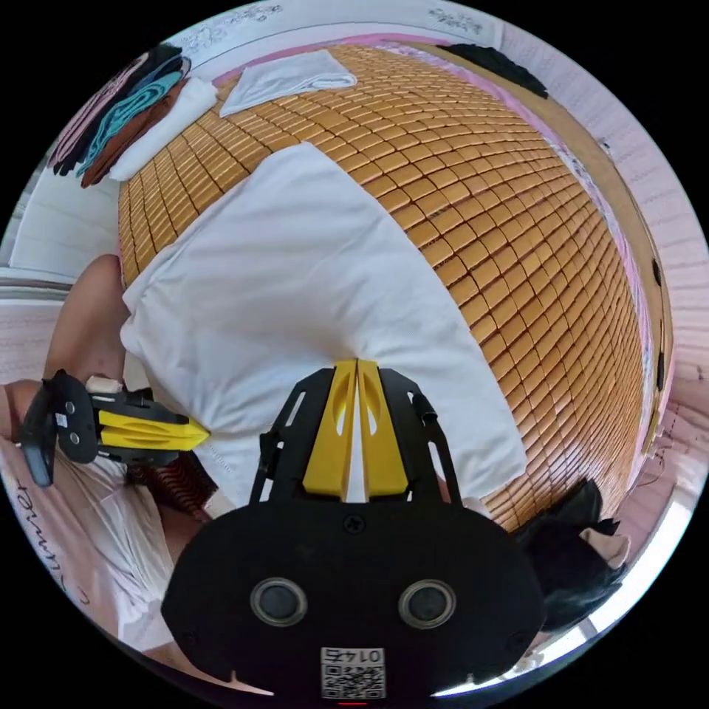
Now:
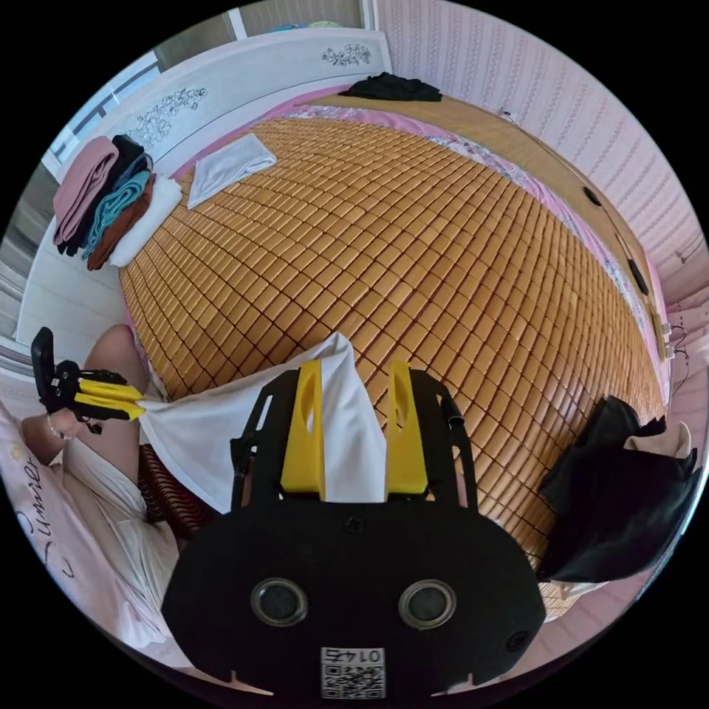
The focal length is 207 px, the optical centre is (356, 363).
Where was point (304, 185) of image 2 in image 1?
[393, 124]
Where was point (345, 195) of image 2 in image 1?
[447, 159]
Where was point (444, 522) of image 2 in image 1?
on the gripper
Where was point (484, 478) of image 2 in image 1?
hidden
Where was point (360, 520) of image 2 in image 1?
on the gripper
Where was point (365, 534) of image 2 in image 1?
on the gripper
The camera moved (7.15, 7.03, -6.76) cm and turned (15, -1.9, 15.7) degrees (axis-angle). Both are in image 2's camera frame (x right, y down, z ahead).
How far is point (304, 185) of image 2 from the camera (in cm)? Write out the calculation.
Same point in image 1: (393, 124)
Lens distortion: too large to triangulate
Estimated depth ≈ 29.7 cm
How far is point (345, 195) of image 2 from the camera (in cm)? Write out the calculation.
Same point in image 1: (447, 159)
Lens distortion: too large to triangulate
Estimated depth ≈ 28.7 cm
